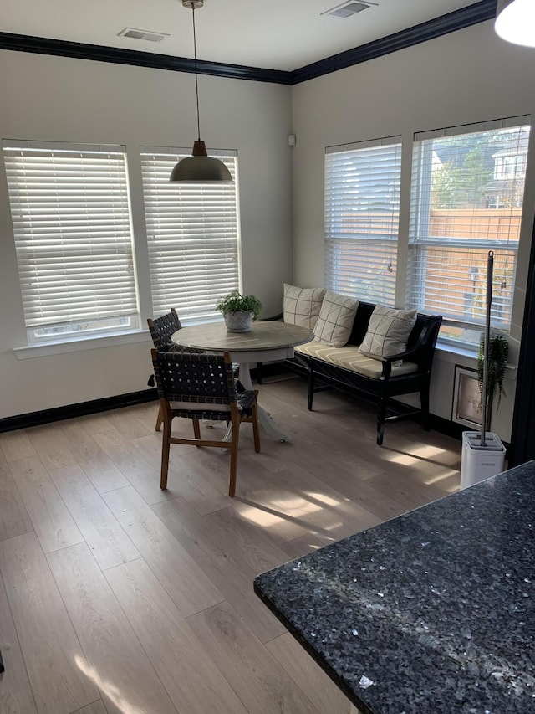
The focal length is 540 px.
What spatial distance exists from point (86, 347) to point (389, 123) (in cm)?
301

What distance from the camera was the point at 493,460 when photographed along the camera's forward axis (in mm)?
2836

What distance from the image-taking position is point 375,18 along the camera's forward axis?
3.58 meters

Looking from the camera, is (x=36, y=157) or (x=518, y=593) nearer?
(x=518, y=593)

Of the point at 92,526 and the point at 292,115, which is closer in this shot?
the point at 92,526

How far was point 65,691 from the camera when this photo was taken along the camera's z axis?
1.91 metres

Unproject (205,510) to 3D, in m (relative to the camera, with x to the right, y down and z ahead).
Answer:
(-0.36, 0.87, 3.07)

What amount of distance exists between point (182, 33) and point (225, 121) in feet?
3.58

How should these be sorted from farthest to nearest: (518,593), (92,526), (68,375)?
1. (68,375)
2. (92,526)
3. (518,593)

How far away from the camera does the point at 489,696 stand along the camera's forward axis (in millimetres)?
773

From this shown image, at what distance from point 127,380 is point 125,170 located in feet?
5.81

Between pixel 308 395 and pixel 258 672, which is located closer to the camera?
pixel 258 672

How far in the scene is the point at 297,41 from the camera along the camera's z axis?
4051mm

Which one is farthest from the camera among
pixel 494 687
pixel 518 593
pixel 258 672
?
pixel 258 672

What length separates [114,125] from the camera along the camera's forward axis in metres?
4.29

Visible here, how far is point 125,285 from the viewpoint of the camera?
4637 millimetres

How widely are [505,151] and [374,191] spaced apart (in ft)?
3.95

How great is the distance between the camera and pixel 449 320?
3986 millimetres

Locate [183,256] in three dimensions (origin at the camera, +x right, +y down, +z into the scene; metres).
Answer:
(-0.76, -0.91, 4.89)

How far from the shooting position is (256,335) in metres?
3.83

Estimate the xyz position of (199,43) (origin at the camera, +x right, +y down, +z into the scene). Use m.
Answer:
(-0.51, -2.33, 4.01)

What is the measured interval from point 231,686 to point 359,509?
134 centimetres

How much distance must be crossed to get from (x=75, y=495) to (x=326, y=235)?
125 inches
